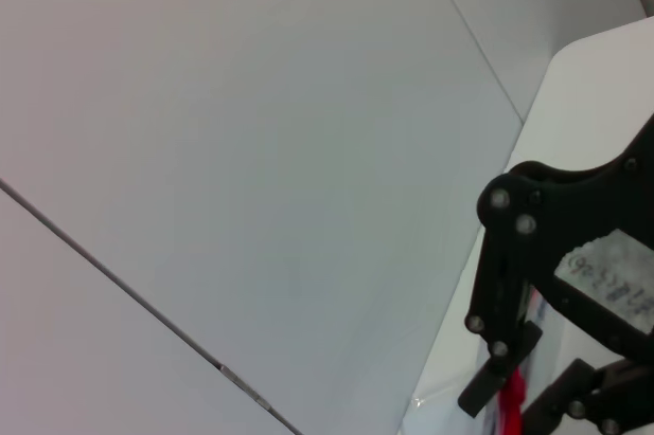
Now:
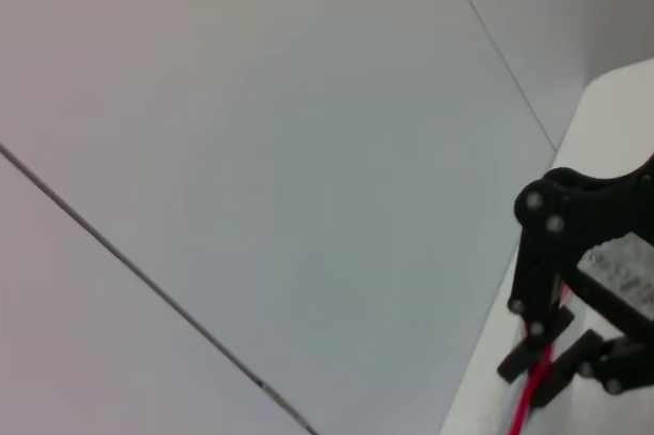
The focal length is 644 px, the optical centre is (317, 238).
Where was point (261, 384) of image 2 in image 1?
[219, 367]
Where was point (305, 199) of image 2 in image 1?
[263, 174]
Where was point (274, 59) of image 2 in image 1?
[226, 27]
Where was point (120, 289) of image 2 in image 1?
[63, 271]
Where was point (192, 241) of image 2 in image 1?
[141, 220]
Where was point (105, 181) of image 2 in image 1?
[43, 157]
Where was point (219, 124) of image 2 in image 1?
[168, 95]
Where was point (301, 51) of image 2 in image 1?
[255, 18]
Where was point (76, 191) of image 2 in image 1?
[11, 167]
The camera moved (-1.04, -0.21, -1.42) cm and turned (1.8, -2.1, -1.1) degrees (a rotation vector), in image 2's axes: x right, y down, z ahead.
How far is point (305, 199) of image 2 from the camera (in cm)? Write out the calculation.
In image 1: (263, 174)
Lens distortion: small
With the camera's turn undone = (263, 174) rotated by (-1.8, 2.1, 1.1) degrees = (288, 194)
Parallax in x = 288 − 305 = -17 px
Pixels from centre = 288 − 317 = -29 px
Depth = (focal length × move right − pixels from centre × move ahead) ÷ parallax = (644 × (-1.04) − (-29) × (-1.42)) ÷ (-17) = (-669.76 − 41.18) ÷ (-17) = -710.94 ÷ (-17) = 41.8 cm
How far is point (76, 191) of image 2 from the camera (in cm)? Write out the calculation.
In image 1: (11, 167)
Lens distortion: small
With the camera's turn undone = (11, 167) rotated by (-1.8, 2.1, 1.1) degrees = (42, 183)
Parallax in x = 42 − 76 = -34 px
Pixels from centre = 42 − 317 = -275 px
Depth = (focal length × move right − pixels from centre × move ahead) ÷ parallax = (644 × (-1.04) − (-275) × (-1.42)) ÷ (-34) = (-669.76 − 390.5) ÷ (-34) = -1060.26 ÷ (-34) = 31.2 cm
